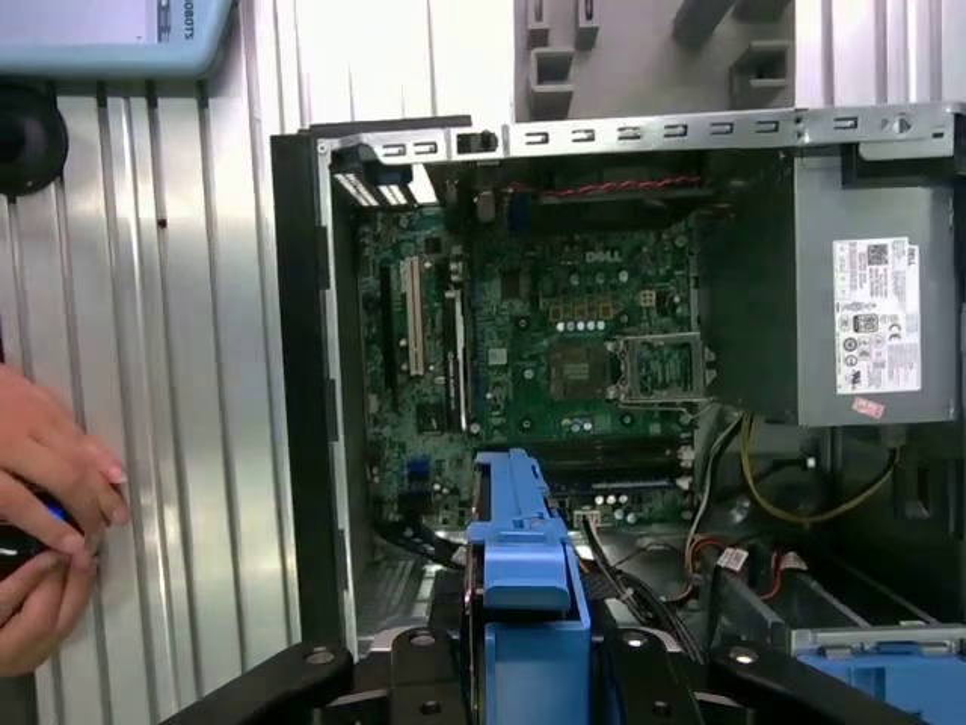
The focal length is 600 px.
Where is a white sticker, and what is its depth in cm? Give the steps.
Location: (876, 302)
Edge pixels: (875, 239), (878, 393)
Size in the image = √((878 − 875)² + (393 − 239)²) = 154 px
Physical size ≈ 7.8 cm
Depth = focal length × physical size ÷ size in the image = 600 × 7.8 ÷ 154 = 30.4 cm
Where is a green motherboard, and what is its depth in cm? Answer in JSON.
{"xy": [559, 334], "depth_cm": 44.7}
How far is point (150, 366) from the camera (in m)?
0.48
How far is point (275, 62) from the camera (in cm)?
45.8
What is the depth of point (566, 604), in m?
0.12
